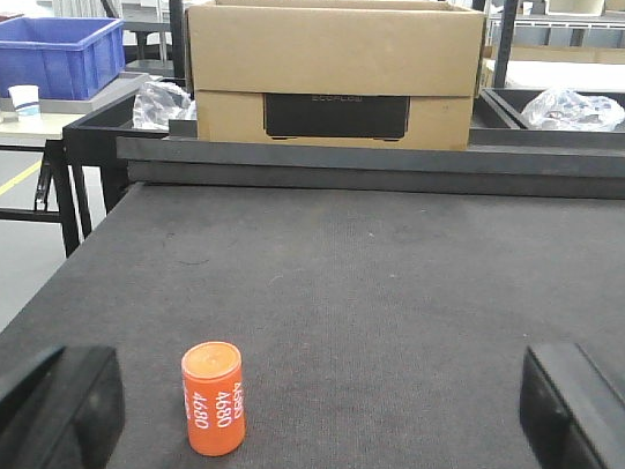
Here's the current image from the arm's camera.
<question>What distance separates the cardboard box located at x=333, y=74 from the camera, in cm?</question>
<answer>~91.3 cm</answer>
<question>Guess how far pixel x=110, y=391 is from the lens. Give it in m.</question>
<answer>~0.101 m</answer>
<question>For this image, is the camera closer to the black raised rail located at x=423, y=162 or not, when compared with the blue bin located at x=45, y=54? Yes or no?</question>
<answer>Yes</answer>
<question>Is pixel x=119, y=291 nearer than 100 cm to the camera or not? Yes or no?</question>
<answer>Yes</answer>
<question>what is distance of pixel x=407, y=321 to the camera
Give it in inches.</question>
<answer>~25.2 in</answer>
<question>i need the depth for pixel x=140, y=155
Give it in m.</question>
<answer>~0.962 m</answer>
